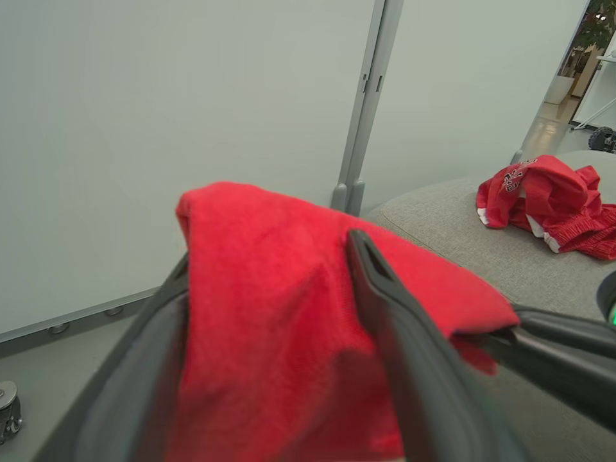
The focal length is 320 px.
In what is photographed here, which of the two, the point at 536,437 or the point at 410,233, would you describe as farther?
the point at 410,233

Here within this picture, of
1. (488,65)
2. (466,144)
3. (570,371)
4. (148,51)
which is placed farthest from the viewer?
(466,144)

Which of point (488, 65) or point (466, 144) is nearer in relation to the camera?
point (488, 65)

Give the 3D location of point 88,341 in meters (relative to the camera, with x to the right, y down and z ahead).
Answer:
(-0.429, 0.220, 0.577)

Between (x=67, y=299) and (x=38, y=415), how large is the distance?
0.187 meters

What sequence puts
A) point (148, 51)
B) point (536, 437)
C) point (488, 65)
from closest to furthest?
point (536, 437) < point (148, 51) < point (488, 65)

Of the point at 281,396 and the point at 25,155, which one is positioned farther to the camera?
the point at 25,155

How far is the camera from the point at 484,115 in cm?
106.4

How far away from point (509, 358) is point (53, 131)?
529 mm

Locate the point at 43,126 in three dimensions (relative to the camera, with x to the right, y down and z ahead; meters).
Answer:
(-0.353, -0.141, 0.375)

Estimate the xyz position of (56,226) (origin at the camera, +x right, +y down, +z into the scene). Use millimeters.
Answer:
(-391, -7, 448)

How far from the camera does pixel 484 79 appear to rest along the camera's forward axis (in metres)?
0.956

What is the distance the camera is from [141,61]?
1.343 feet

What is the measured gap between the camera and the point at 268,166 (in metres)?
0.646

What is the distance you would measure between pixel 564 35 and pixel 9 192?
1.632 metres

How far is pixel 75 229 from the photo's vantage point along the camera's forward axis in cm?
46.9

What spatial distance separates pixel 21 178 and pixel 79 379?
36.0cm

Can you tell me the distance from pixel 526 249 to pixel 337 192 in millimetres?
448

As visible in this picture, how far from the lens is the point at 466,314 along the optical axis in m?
0.117

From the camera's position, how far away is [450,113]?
3.094 feet

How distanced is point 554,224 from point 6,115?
706 millimetres

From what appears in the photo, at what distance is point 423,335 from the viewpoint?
0.234 ft

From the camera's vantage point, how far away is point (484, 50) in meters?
0.882
